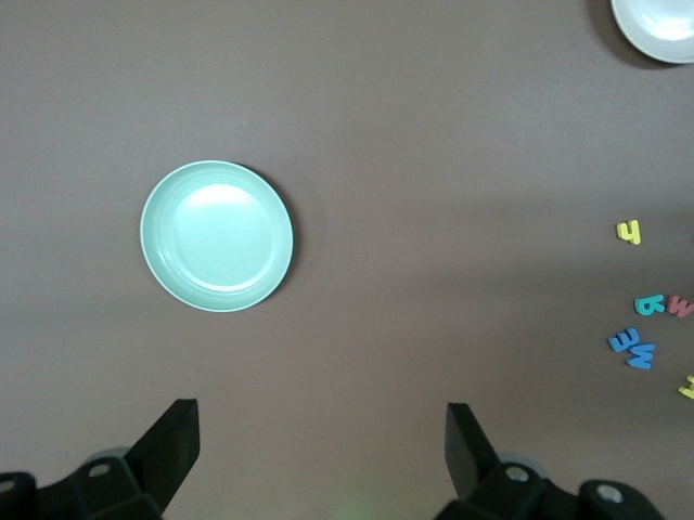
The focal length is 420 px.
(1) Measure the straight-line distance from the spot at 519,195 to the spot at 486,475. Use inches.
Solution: Close to 19.8 inches.
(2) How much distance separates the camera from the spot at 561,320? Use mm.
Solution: Around 592 millimeters.
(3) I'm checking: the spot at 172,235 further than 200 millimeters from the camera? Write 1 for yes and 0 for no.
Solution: 1
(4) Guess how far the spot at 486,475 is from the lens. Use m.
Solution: Its depth is about 0.111 meters.
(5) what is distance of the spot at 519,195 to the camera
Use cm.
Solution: It's 55.4 centimeters away.
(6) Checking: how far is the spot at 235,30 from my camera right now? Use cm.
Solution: Maybe 51.4 centimeters.
